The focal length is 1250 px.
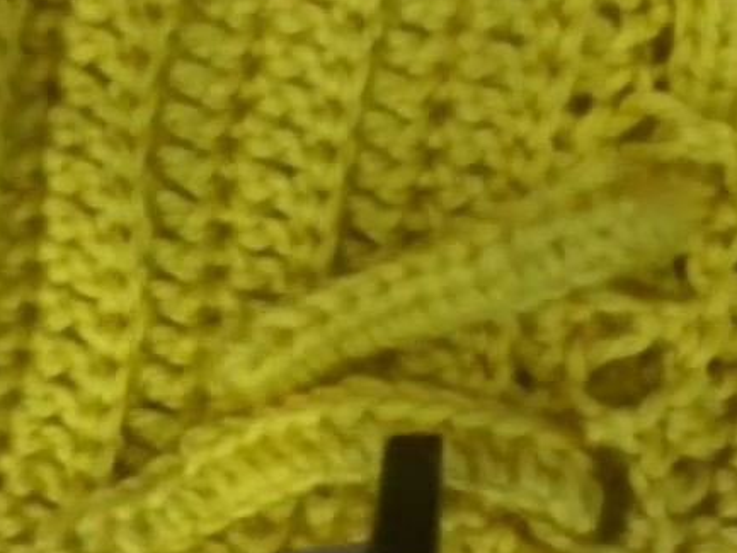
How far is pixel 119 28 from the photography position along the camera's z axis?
7.34 inches

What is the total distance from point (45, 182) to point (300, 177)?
3.7 cm

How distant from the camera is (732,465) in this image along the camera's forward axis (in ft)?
0.577

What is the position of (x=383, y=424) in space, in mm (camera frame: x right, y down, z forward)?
(2, 21, 174)

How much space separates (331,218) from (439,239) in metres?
0.016

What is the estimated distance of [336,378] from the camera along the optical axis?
0.179 meters

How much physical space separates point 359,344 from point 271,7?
0.051 metres

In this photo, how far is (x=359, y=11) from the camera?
0.598ft

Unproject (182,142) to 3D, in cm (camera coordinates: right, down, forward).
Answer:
(-2.6, -1.9, 18.7)

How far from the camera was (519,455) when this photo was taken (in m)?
0.173

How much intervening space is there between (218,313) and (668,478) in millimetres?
70

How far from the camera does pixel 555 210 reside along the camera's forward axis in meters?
0.177

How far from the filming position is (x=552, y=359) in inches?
7.08

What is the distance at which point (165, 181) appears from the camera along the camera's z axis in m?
0.187

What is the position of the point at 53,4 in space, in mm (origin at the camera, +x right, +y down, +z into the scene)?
(-45, -39, 191)

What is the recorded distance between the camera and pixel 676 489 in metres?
0.176

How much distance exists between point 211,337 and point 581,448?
0.056 meters
